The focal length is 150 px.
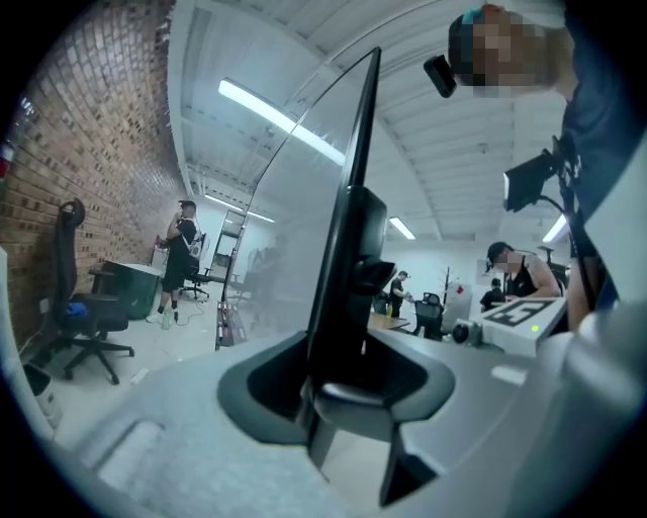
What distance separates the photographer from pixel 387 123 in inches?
47.51

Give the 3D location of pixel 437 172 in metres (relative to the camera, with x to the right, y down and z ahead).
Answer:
(1.474, -1.138, 1.612)

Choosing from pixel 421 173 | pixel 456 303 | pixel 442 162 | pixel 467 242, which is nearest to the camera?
pixel 442 162

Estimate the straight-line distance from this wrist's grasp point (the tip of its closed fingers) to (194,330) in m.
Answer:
2.121

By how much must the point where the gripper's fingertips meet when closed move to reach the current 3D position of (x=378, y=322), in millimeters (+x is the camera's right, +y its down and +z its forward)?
(519, 605, 1325)

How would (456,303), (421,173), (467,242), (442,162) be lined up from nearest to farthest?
(442,162)
(421,173)
(456,303)
(467,242)

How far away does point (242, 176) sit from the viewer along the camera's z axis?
265.2 cm

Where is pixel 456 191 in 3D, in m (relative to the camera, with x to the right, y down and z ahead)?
(1.968, -1.002, 1.789)

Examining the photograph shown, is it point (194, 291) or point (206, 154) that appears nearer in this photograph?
point (206, 154)

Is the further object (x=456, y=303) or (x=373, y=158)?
(x=456, y=303)

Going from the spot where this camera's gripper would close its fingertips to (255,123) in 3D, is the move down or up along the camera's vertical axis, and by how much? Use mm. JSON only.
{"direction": "up", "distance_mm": 1757}

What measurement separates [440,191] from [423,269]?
1826mm

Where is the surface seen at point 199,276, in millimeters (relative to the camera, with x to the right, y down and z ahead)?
(-2494, 376, 2468)

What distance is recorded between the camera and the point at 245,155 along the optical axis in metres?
2.054

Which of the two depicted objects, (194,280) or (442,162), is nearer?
(442,162)

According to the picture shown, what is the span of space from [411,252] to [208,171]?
4899 mm

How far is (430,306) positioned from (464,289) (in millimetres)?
1399

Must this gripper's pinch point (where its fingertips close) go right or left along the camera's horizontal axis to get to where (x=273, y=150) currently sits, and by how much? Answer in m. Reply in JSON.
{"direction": "left", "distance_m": 0.798}

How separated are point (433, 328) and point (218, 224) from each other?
15.572 feet

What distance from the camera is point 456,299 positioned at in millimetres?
2230

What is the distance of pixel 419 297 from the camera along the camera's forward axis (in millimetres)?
2970

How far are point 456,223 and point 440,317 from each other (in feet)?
7.298

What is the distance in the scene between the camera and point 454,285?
234.4cm

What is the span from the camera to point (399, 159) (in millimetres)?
1438

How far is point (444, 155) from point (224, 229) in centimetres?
455.1

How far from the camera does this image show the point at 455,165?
4.532 ft

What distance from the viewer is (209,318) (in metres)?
1.764
